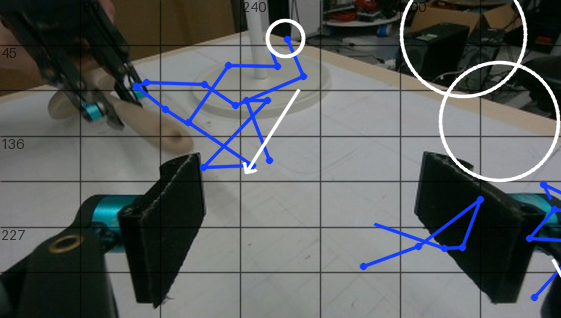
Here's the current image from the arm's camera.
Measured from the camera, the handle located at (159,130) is 8.7 inches away.
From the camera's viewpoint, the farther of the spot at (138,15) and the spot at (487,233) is the spot at (138,15).
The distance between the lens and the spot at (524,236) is 2.4 inches.
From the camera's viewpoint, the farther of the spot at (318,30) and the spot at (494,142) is the spot at (318,30).
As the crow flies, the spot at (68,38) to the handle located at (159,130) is 5.3 inches.
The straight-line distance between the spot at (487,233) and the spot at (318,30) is 111.6 inches.
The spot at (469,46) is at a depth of 56.2 inches.
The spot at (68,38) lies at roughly 10.0 inches from the camera.
